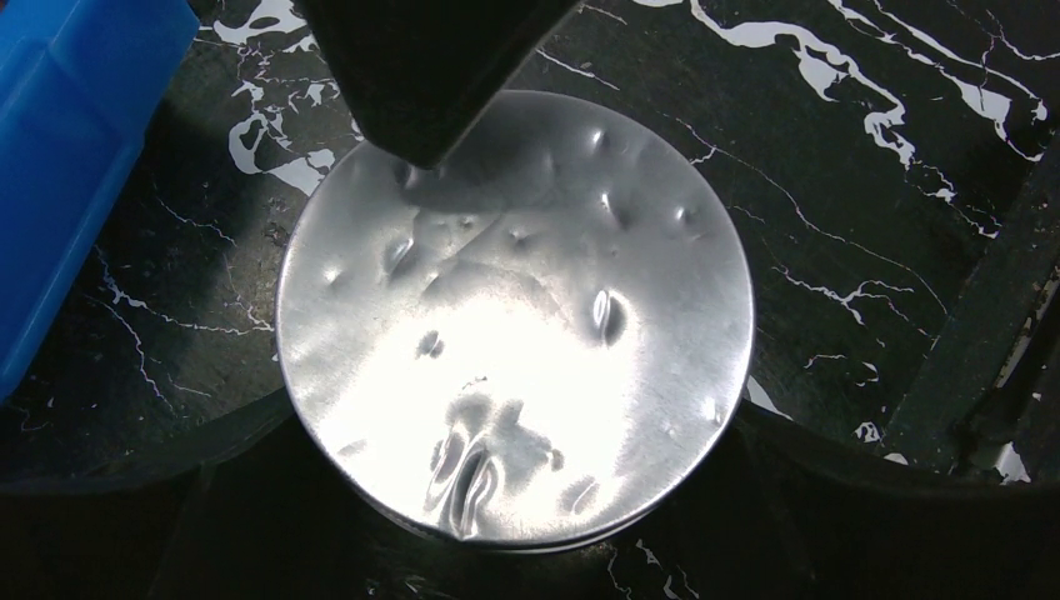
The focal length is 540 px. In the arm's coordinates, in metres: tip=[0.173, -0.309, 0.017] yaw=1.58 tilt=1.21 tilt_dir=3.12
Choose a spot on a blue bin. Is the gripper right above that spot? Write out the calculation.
Blue bin: pixel (90, 50)
Where the gripper would land: (511, 369)
Error right in the picture ≈ -0.099 m
Error up in the picture ≈ 0.064 m
Picture right, in the arm's axes = (cos(yaw), sin(yaw)) = (cos(1.58), sin(1.58)) = (-0.009, 1.000)
Picture up, in the arm's axes = (-sin(yaw), cos(yaw)) = (-1.000, -0.009)
Move = error right × picture right + error up × picture up = -0.099 × (-0.009, 1.000) + 0.064 × (-1.000, -0.009) = (-0.063, -0.100) m
New position = tip + move = (0.173, -0.309) + (-0.063, -0.100) = (0.110, -0.409) m
Length of the move = √((-0.063)² + (-0.100)²) = 0.118 m
Lined up (within 0.02 m)? 0.118 ≥ 0.02, so no
